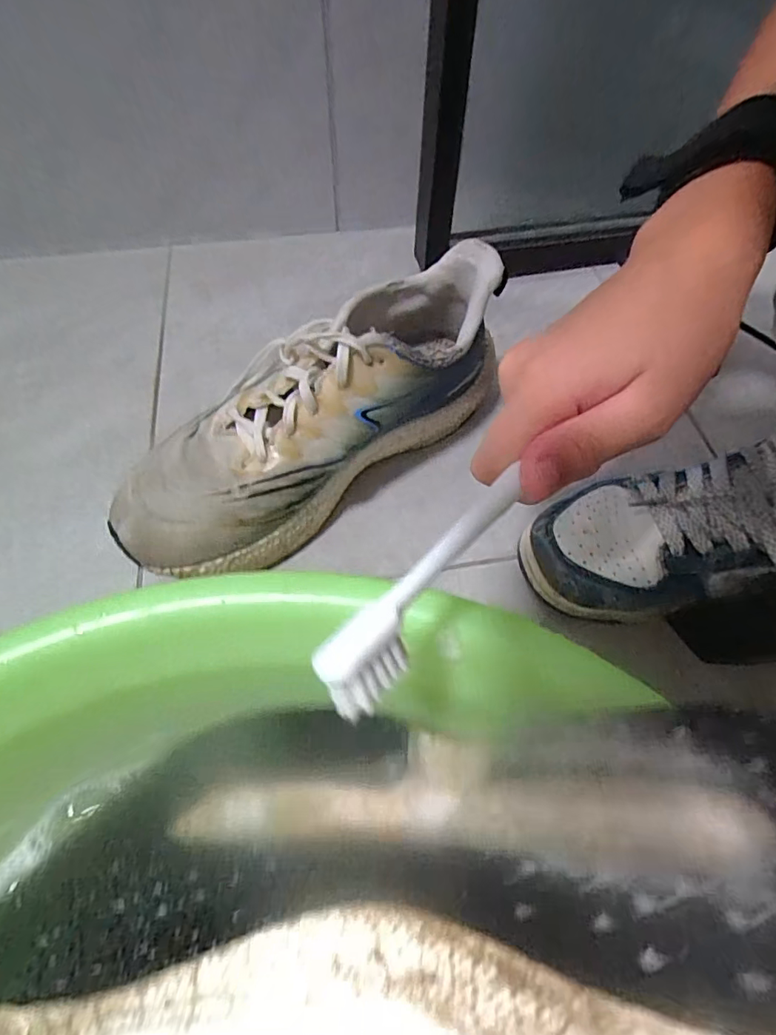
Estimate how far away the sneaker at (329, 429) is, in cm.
31.6
